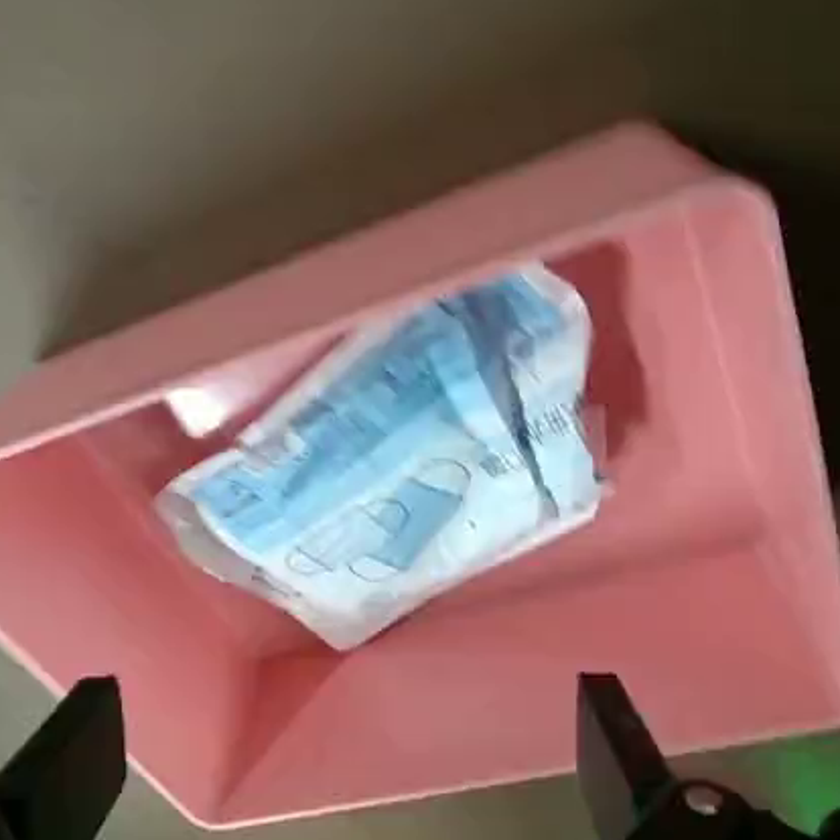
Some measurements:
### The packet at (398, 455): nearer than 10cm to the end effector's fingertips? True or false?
False

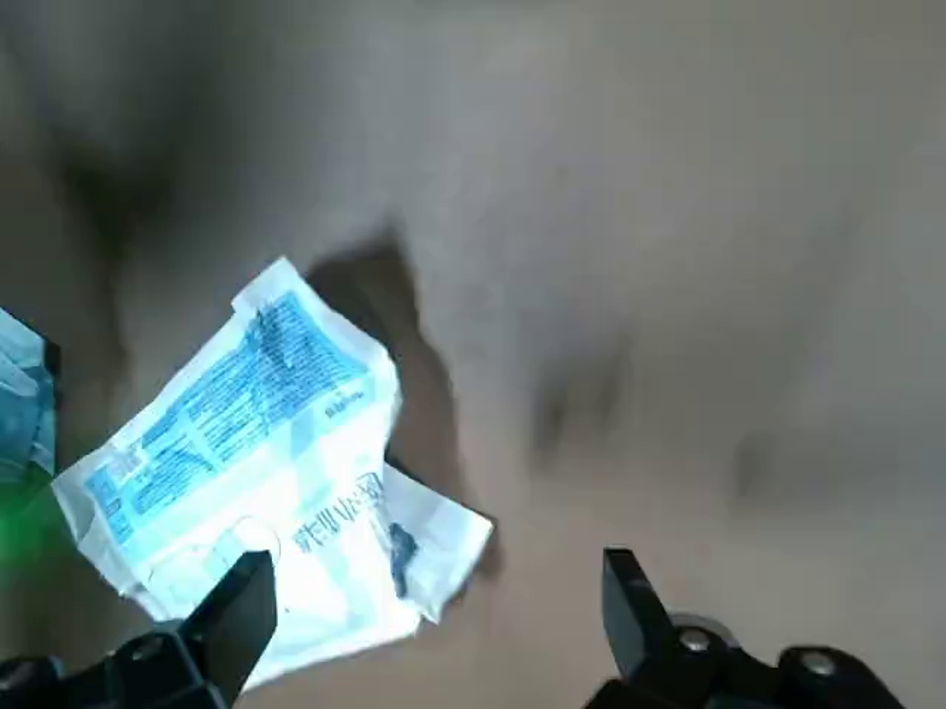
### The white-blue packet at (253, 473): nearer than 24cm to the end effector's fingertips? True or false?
True

